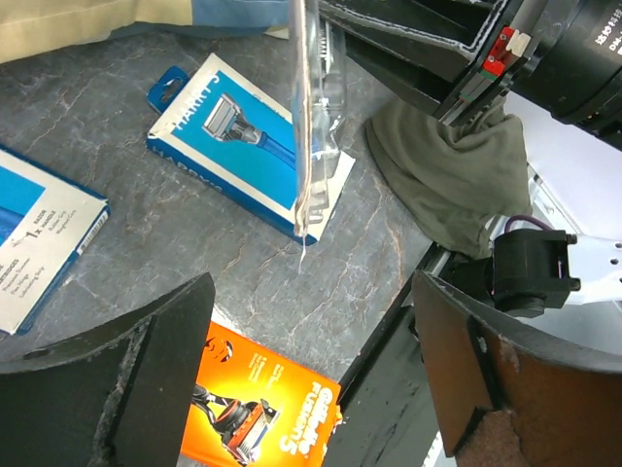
the point at column 545, row 18 distance from viewpoint (centimetres):
14.1
depth diff the point at column 155, row 50 - the point at column 2, row 330 (centimetres):
11.5
d(the point at column 545, row 18, the point at column 141, row 249) (centimetres):
32.7
measured depth of the point at column 456, row 62 (centimetres):
15.3
distance from camera to the point at column 114, row 65 (centimetres):
36.9
